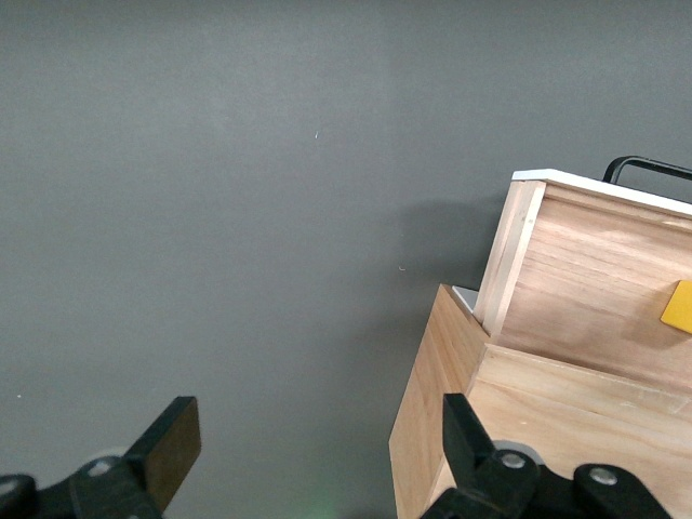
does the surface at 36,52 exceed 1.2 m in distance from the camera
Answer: no
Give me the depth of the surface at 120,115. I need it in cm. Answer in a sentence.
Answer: The distance between the lens and the surface at 120,115 is 52.8 cm.
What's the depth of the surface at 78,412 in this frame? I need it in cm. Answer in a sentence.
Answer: The distance from the camera to the surface at 78,412 is 63.0 cm.
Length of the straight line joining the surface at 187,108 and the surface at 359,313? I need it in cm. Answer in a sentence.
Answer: A straight line from the surface at 187,108 to the surface at 359,313 would be 34.7 cm long.
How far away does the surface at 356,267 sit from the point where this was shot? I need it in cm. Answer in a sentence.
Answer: From where the picture was taken, the surface at 356,267 is about 56.8 cm away.
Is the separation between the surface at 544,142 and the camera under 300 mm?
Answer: no
